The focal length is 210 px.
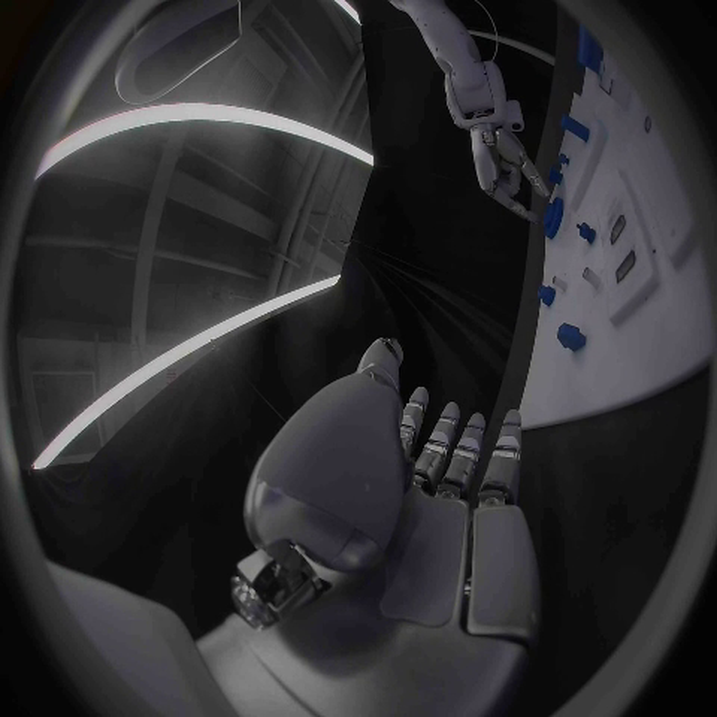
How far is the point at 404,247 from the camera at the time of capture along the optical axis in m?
1.32

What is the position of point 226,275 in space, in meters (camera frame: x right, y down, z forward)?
(-1.635, -0.811, 2.064)

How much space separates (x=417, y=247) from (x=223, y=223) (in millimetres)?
1976

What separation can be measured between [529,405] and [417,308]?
41.06 inches

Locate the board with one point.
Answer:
(644, 314)

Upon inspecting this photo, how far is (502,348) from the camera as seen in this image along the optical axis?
0.95m

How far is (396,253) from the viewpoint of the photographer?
1.35 metres

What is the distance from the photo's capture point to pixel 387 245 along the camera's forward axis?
1.38m

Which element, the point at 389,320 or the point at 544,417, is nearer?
the point at 544,417

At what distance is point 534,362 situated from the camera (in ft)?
0.64

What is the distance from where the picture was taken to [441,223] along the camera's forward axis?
3.859ft

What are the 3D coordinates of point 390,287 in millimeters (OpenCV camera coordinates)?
(182, -374, 1281)

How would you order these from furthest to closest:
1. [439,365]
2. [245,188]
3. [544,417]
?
[245,188]
[439,365]
[544,417]

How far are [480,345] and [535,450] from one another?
97.4 cm

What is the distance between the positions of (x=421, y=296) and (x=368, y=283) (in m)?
0.37

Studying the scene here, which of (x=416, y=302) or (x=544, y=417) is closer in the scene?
(x=544, y=417)

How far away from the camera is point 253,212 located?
1.97m

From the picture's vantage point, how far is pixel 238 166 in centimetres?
150.8
